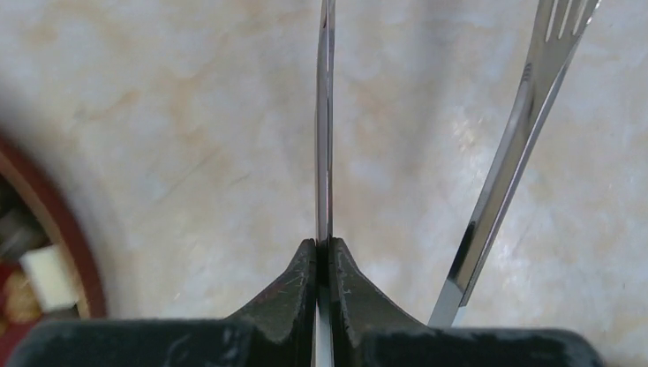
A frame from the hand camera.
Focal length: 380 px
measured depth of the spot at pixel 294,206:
22 centimeters
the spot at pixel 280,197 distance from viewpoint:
22 centimeters
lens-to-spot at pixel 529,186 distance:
20 centimeters
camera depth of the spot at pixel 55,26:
22 centimeters
